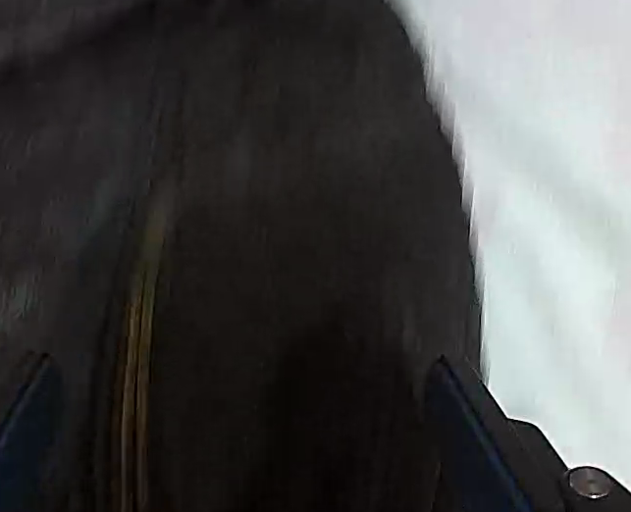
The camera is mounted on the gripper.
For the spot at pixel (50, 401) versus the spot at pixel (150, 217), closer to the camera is the spot at pixel (50, 401).
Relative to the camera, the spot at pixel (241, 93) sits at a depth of 0.21 metres.
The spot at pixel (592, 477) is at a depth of 0.08 metres.
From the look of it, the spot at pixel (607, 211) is 0.18 metres from the camera.
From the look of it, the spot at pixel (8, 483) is 0.08 metres from the camera.
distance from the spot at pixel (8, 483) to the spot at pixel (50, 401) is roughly 0.02 metres
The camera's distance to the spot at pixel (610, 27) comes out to 0.22 metres.
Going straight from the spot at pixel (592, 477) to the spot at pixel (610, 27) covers 0.20 metres.
